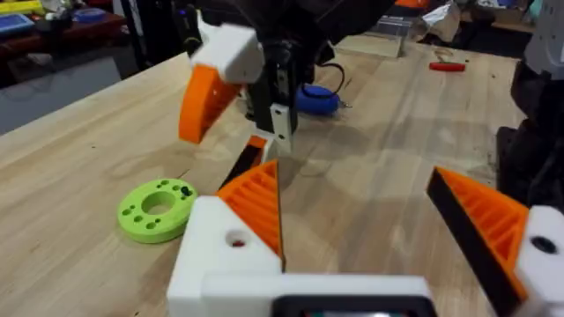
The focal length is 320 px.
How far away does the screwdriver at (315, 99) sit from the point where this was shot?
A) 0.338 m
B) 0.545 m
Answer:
B
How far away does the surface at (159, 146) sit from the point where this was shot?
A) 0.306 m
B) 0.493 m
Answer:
B
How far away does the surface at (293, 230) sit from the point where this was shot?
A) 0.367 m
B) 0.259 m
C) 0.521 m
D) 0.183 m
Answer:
A
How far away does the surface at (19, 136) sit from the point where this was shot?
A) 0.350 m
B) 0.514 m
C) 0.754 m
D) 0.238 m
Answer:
B
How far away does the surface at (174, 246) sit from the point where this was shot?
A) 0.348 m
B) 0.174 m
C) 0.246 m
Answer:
A
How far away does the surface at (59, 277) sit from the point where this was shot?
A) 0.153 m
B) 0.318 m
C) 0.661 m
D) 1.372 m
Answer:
B
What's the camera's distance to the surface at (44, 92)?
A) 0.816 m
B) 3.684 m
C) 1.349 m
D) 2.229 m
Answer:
C
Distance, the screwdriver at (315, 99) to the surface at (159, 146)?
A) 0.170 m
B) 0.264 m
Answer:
B
